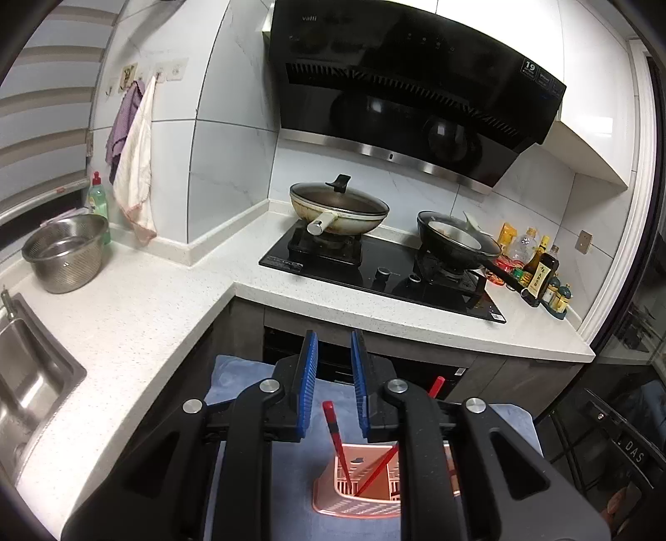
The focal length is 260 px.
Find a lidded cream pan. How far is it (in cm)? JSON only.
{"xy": [336, 208], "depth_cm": 66.8}
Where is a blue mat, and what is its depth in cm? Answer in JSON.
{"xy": [237, 375], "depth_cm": 40.9}
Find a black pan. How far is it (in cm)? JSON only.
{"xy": [453, 246], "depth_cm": 69.9}
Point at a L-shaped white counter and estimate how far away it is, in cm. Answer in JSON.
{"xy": [137, 316], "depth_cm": 38.0}
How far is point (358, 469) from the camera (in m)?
0.238
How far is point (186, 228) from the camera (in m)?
0.539
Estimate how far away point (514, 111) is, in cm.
50.2
